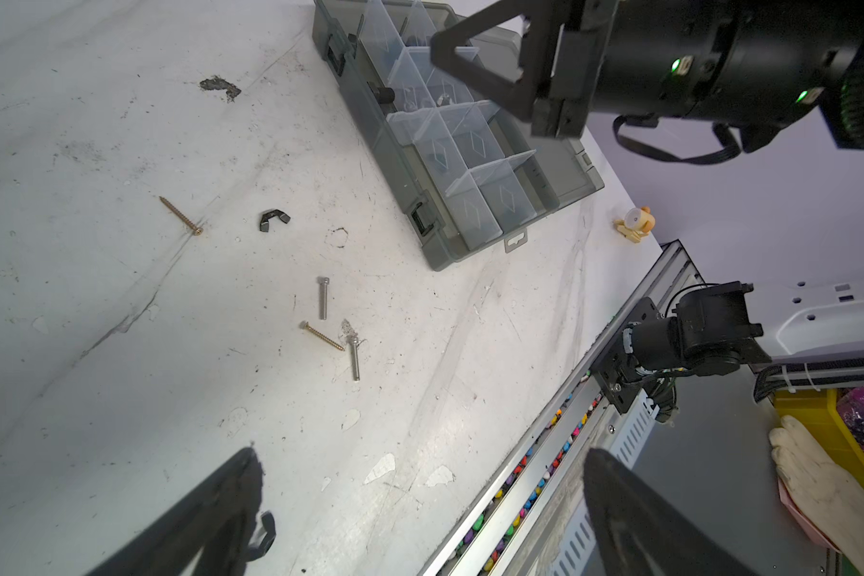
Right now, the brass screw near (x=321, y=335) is 8.1 inches from the gripper tips.
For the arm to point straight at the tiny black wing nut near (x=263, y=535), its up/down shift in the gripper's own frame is 6.2 inches down.
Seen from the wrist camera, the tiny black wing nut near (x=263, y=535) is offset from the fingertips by 4.4 inches left.
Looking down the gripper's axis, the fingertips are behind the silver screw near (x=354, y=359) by 6.6 inches.
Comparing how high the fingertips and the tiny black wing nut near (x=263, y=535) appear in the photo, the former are higher.
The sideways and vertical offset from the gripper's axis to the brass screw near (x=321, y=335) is 3.4 inches left and 2.9 inches down.
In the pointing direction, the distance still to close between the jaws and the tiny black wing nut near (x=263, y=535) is 2.6 inches.
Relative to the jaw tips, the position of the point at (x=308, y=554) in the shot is lower.
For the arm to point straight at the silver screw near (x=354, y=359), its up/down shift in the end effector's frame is 3.8 inches down.
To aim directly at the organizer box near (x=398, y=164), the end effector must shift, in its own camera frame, up.
